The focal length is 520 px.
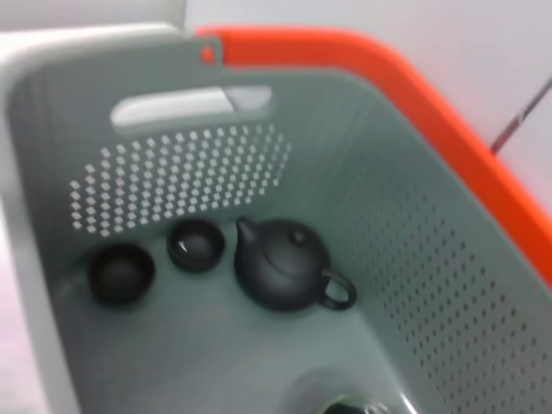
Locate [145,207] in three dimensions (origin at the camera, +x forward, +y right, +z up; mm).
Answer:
(396, -103, 1)

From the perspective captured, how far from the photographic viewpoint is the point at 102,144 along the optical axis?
326mm

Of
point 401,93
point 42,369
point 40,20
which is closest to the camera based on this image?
point 42,369

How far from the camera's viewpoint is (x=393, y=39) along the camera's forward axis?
1.229 feet

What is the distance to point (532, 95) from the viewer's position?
301mm

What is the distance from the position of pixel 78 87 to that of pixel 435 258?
25.2cm

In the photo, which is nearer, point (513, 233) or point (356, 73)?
point (513, 233)

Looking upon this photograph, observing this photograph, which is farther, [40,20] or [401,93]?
[40,20]

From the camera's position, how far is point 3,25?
1.887 feet

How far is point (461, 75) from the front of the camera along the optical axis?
1.100ft

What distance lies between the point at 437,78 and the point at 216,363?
0.851 feet

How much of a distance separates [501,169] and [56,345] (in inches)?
10.09

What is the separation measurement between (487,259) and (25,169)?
27.2 centimetres

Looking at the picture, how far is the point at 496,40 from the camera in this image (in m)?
0.311

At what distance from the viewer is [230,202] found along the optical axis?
44.3 centimetres

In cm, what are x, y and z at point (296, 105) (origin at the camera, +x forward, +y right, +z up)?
(37.8, 1.1, 7.5)

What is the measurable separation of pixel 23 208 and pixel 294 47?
0.196 metres

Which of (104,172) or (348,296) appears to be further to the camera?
(348,296)

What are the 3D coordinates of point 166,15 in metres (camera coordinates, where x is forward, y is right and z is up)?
(0.651, -0.142, 0.240)

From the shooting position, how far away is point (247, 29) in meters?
0.322

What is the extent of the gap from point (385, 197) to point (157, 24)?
412 millimetres

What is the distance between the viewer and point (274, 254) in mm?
406

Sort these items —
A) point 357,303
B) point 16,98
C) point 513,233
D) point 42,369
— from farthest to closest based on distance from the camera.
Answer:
point 357,303 > point 513,233 > point 16,98 > point 42,369
